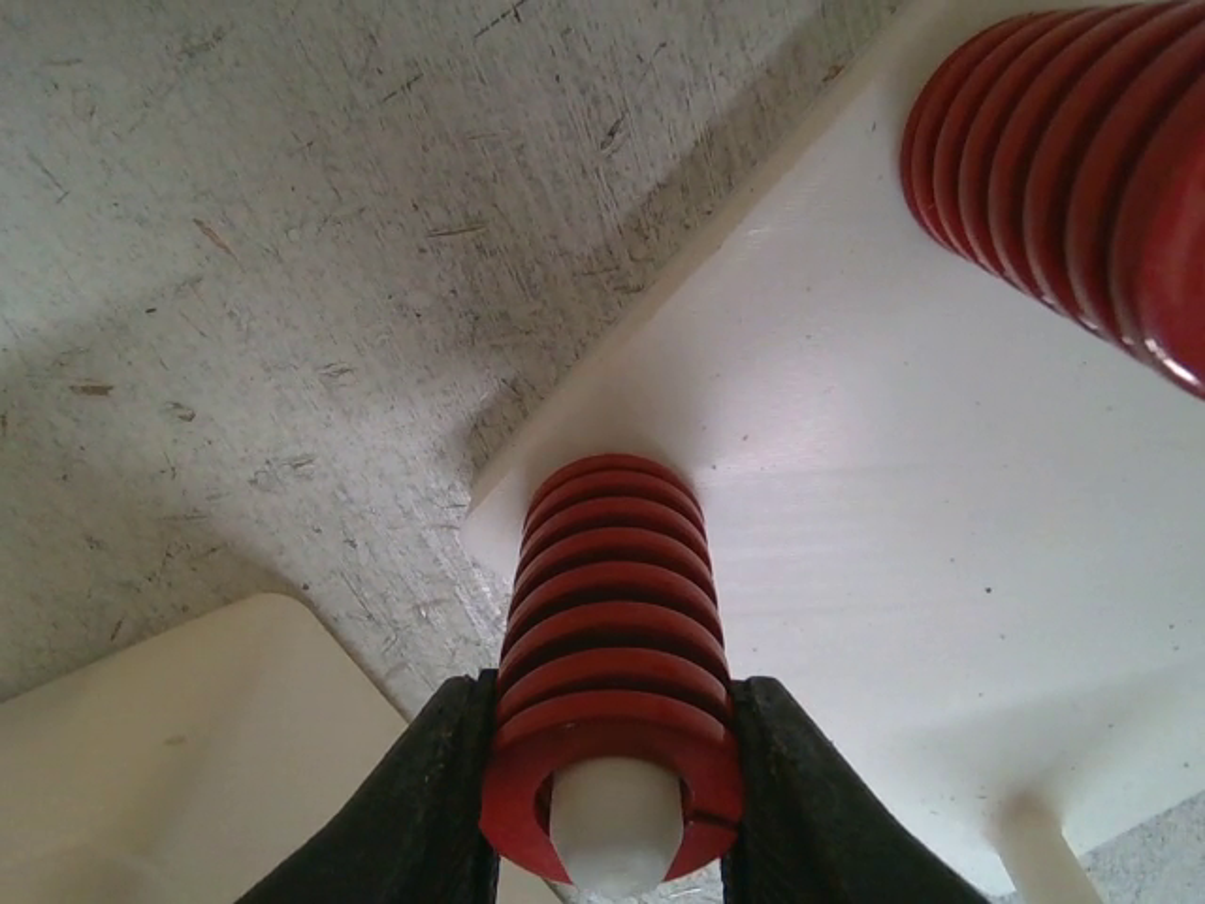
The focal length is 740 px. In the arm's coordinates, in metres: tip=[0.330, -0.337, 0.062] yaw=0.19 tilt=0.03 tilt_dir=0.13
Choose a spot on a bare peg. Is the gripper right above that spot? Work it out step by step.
Bare peg: at (1036, 844)
Going straight down, the gripper lands at: (619, 719)
Offset right in the picture: about 0.087 m
Offset up in the picture: about -0.068 m
Picture right, in the arm's axes = (cos(yaw), sin(yaw)) = (cos(0.19), sin(0.19)) = (0.982, 0.189)
Picture up, in the arm's axes = (-sin(yaw), cos(yaw)) = (-0.189, 0.982)
Move = offset right * picture right + offset up * picture up = 0.087 * (0.982, 0.189) + (-0.068) * (-0.189, 0.982) = (0.098, -0.050) m
Goal = tip + move = (0.330, -0.337) + (0.098, -0.050) = (0.428, -0.387) m
Distance to move = sqrt(0.098^2 + (-0.050)^2) = 0.110 m
Lined up (within 0.02 m)? 0.110 >= 0.02, so no
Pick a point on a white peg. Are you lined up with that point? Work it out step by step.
White peg: at (612, 829)
Going straight down, the gripper lands at: (619, 719)
Offset right in the picture: about -0.001 m
Offset up in the picture: about 0.009 m, ignoring height (the point only appears below the landing spot because of the viewpoint)
Picture right, in the arm's axes = (cos(yaw), sin(yaw)) = (cos(0.19), sin(0.19)) = (0.982, 0.189)
Picture up, in the arm's axes = (-sin(yaw), cos(yaw)) = (-0.189, 0.982)
Move = offset right * picture right + offset up * picture up = -0.001 * (0.982, 0.189) + 0.009 * (-0.189, 0.982) = (-0.003, 0.009) m
Goal = tip + move = (0.330, -0.337) + (-0.003, 0.009) = (0.327, -0.328) m
Distance to move = sqrt((-0.003)^2 + 0.009^2) = 0.009 m
Lined up (within 0.02 m)? 0.009 < 0.02, so yes
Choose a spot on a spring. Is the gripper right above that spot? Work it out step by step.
Spring: at (612, 603)
Going straight down, the gripper lands at: (619, 719)
Offset right in the picture: about 0.000 m
Offset up in the picture: about 0.019 m
Picture right, in the arm's axes = (cos(yaw), sin(yaw)) = (cos(0.19), sin(0.19)) = (0.982, 0.189)
Picture up, in the arm's axes = (-sin(yaw), cos(yaw)) = (-0.189, 0.982)
Move = offset right * picture right + offset up * picture up = 0.000 * (0.982, 0.189) + 0.019 * (-0.189, 0.982) = (-0.004, 0.019) m
Goal = tip + move = (0.330, -0.337) + (-0.004, 0.019) = (0.326, -0.318) m
Distance to move = sqrt((-0.004)^2 + 0.019^2) = 0.019 m
Lined up (within 0.02 m)? 0.019 < 0.02, so yes
